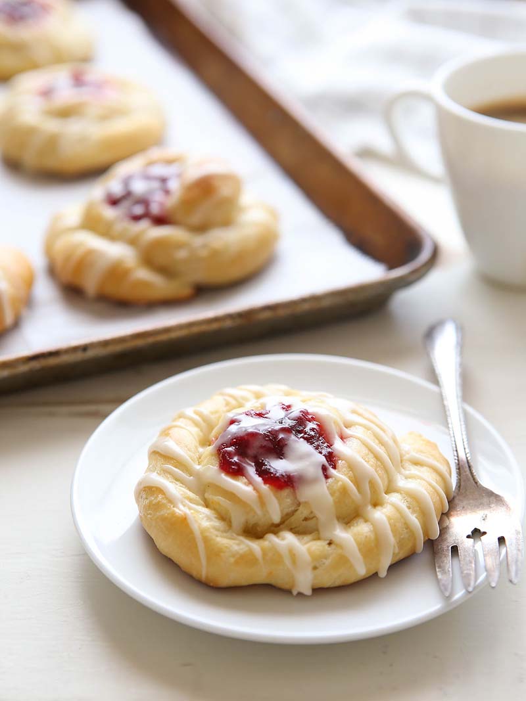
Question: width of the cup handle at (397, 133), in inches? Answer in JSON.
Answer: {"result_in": 1.0}

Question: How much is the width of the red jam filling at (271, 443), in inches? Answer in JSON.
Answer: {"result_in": 1.3}

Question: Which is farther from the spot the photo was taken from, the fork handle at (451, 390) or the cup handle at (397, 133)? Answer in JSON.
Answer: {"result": "cup handle"}

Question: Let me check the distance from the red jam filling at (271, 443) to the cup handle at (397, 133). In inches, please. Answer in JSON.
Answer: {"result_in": 10.4}

